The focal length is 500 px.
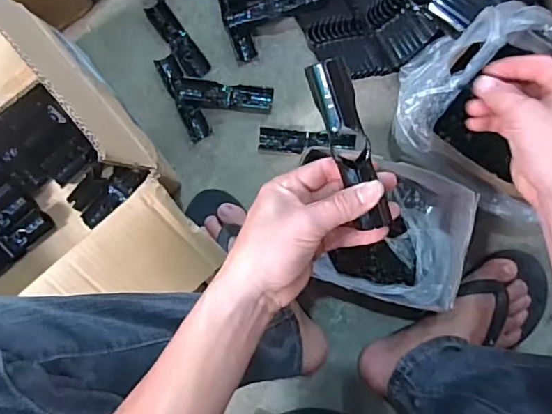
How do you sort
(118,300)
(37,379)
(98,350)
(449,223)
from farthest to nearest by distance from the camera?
(449,223) > (118,300) > (98,350) > (37,379)

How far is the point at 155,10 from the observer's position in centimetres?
69.1

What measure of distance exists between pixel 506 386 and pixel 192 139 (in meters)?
0.467

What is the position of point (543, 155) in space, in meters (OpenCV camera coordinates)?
(0.196, -0.040, 0.376)

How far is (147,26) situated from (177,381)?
52.8 centimetres

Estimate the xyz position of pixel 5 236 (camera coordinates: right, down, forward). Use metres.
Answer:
(-0.370, 0.039, 0.665)

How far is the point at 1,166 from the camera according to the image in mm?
680

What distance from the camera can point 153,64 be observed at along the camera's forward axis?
0.692 m

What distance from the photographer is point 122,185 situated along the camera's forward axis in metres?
0.662

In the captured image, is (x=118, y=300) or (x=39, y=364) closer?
(x=39, y=364)

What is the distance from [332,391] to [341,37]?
46.4 centimetres

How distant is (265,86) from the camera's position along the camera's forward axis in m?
0.682

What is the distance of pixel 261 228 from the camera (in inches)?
14.07

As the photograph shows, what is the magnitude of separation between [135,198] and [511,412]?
422mm

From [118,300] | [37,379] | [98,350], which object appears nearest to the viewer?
[37,379]

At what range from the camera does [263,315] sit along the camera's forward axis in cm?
36.8

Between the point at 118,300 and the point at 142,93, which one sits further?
the point at 142,93

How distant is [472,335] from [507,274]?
9.1cm

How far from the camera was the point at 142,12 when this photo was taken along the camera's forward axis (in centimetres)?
69.2

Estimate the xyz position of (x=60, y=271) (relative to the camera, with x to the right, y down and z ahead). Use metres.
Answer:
(-0.246, 0.071, 0.559)

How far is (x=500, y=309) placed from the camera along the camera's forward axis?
0.615m

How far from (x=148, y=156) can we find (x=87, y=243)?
0.120m

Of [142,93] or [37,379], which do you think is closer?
[37,379]
